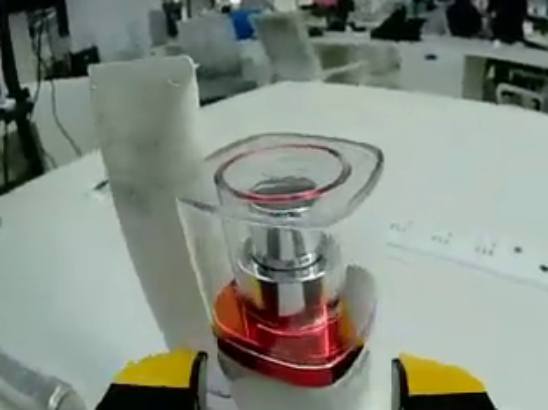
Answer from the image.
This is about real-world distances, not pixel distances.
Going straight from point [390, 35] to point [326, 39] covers 44 centimeters.
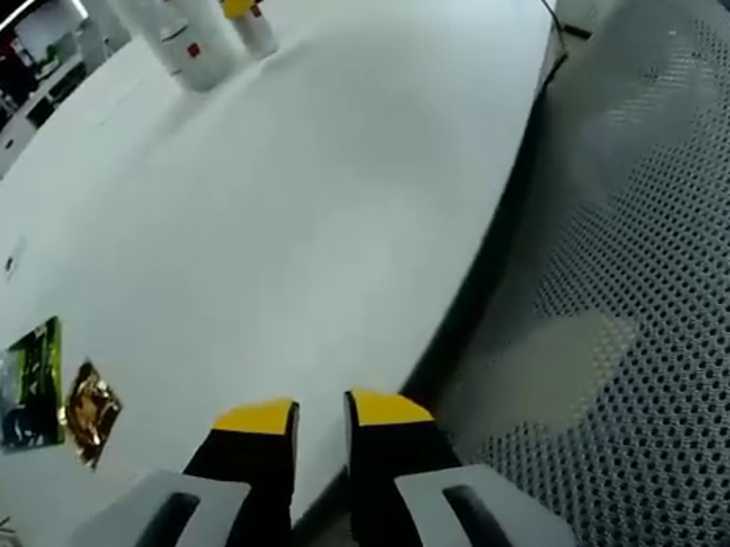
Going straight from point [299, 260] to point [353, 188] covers 6 centimeters.
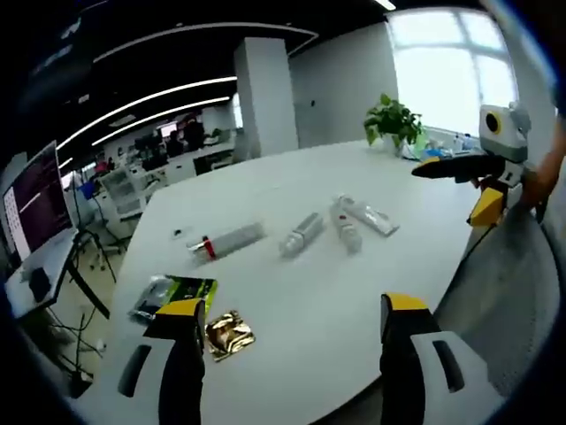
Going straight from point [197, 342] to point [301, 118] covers 404 centimeters.
